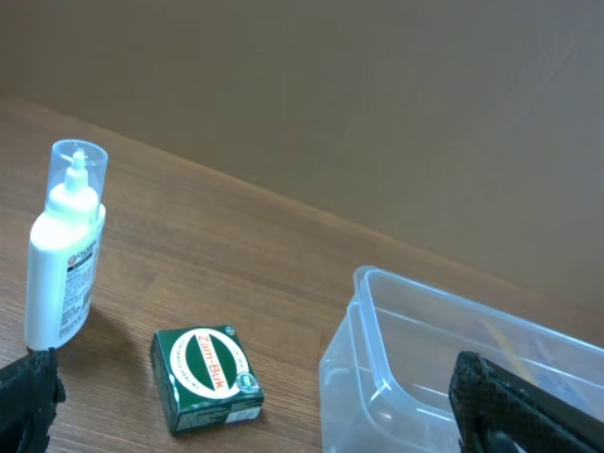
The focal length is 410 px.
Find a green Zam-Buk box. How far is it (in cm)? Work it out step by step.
Position in the image: (210, 391)
Edge pixels: (197, 328), (216, 423)
Size in the image = sqrt((216 - 197)^2 + (423 - 328)^2) = 97 px
Physical size ≈ 6.5 cm
Distance from the camera = focal length * physical size / size in the image = 410 * 6.5 / 97 = 27.5 cm
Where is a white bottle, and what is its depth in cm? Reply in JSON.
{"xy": [68, 227], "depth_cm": 23.0}
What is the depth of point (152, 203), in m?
0.482
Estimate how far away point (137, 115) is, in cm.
59.8
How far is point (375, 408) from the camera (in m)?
0.215
